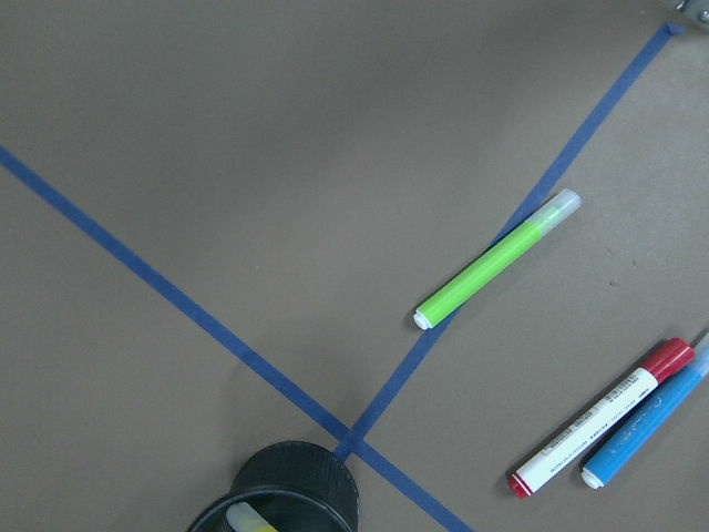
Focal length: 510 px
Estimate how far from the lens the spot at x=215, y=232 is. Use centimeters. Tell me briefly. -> The depth of the spot at x=215, y=232 is 34.3 cm.
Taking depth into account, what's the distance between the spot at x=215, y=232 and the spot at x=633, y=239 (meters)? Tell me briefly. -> The spot at x=215, y=232 and the spot at x=633, y=239 are 0.279 m apart.
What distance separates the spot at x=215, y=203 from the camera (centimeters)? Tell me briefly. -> The estimated depth of the spot at x=215, y=203 from the camera is 34.5 cm.
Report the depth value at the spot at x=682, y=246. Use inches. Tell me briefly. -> Seen from the camera, the spot at x=682, y=246 lies at a depth of 13.5 in.
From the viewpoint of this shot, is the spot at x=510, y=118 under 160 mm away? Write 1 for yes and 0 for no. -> 0
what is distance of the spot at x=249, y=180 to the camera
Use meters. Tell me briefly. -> The spot at x=249, y=180 has a depth from the camera of 0.347 m.
